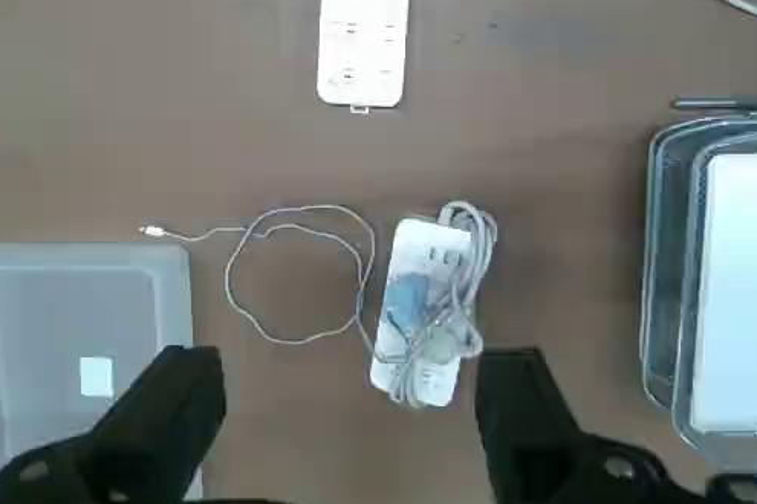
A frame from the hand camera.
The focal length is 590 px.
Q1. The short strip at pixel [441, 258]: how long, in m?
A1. around 0.211 m

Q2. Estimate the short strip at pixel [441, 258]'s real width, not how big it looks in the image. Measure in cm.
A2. around 8.6 cm

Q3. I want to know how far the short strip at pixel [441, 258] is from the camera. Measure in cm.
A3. around 57.1 cm

